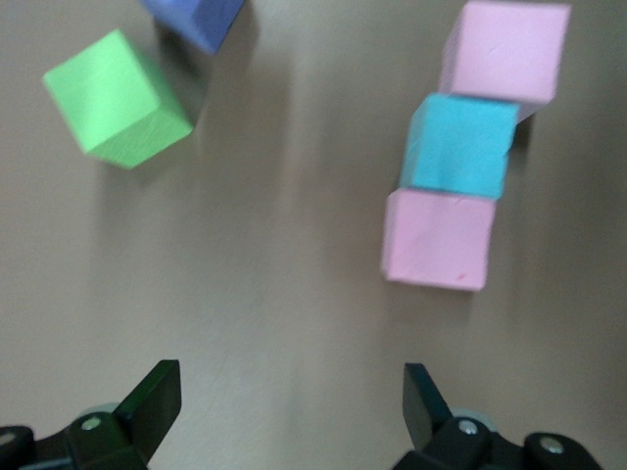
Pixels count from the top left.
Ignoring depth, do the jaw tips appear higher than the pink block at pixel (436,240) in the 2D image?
No.
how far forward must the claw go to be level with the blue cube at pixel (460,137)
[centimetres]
The blue cube at pixel (460,137): 9.4 centimetres.
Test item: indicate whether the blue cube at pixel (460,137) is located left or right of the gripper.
That's right.
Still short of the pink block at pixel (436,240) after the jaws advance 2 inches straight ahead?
Yes.
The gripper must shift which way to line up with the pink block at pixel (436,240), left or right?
Right.
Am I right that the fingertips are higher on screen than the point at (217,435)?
Yes.
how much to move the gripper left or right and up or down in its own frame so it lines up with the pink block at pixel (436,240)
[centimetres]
Shift 8.9 centimetres to the right and 5.4 centimetres up.
